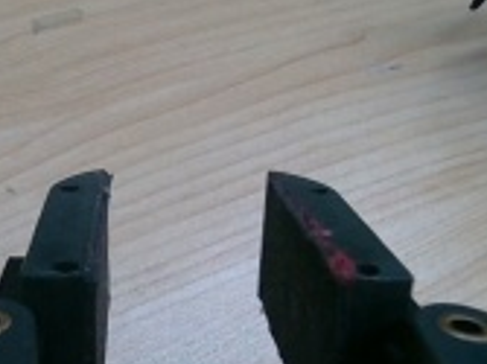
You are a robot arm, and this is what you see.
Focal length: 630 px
Say whether the surface at column 363, row 286 sits closer to the lens than the surface at column 126, row 301 does. (yes/no)
Yes.
I need to know if the surface at column 389, row 106 is closer than 530 mm to the camera. (yes/no)
Yes.
Which is more close to camera, the surface at column 190, row 307 or the surface at column 161, row 132?
The surface at column 190, row 307.
Say which is more distant from the camera: the surface at column 150, row 342 or the surface at column 231, row 16.
The surface at column 231, row 16.
For the log: distance between the surface at column 389, row 106 and the surface at column 161, row 132 in millimeters? Roughly is fine.
Approximately 84 mm.
